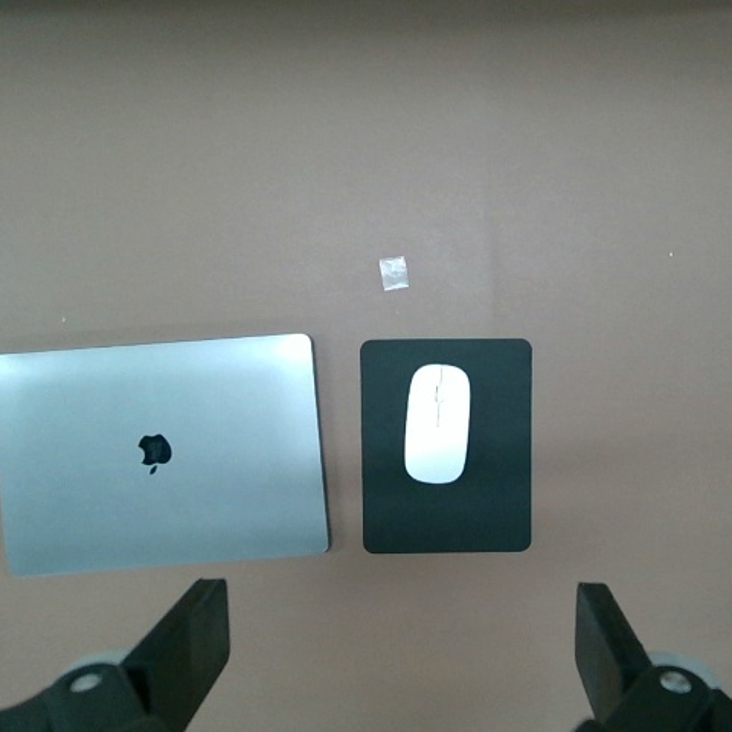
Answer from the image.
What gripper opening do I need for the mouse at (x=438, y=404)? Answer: 5.8 centimeters
